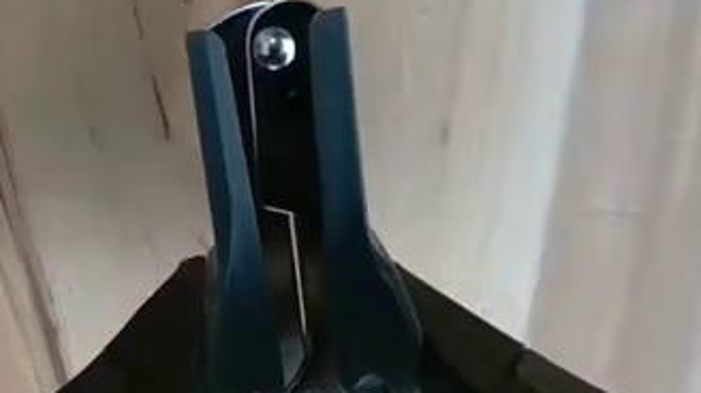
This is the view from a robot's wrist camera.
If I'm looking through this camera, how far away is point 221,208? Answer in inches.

3 inches

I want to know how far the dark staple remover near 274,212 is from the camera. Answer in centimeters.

10 centimeters

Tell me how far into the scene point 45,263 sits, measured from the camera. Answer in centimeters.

12 centimeters

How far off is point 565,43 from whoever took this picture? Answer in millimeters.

117 millimeters

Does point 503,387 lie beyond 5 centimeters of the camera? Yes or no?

yes

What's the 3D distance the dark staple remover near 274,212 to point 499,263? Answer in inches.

2 inches

